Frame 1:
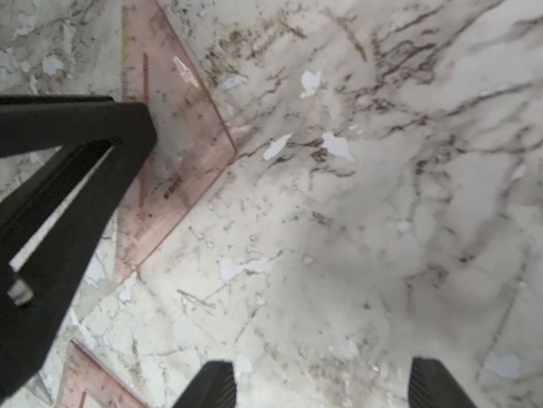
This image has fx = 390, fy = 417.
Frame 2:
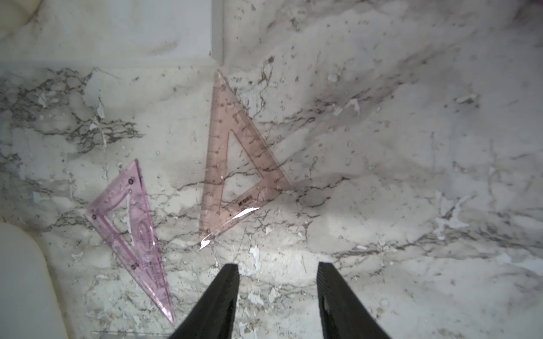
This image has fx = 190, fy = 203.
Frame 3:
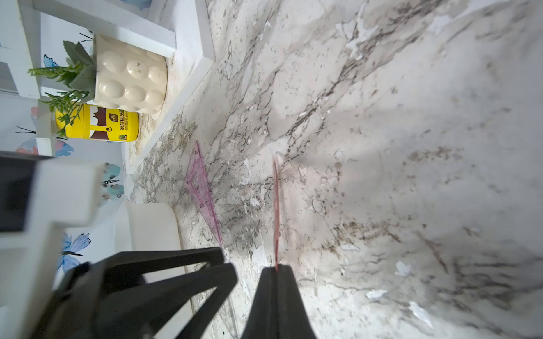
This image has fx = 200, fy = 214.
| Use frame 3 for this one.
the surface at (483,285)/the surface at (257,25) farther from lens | The surface at (257,25). |
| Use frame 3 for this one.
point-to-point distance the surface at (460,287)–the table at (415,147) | 0.062 m. |
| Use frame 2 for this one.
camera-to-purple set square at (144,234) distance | 0.152 m. |
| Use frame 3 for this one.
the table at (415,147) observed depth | 0.098 m. |
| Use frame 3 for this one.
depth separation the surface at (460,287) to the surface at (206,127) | 0.162 m. |
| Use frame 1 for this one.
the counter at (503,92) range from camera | 0.089 m. |
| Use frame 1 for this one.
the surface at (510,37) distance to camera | 0.087 m. |
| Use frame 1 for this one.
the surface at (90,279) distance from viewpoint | 0.177 m. |
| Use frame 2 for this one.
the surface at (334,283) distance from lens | 0.077 m. |
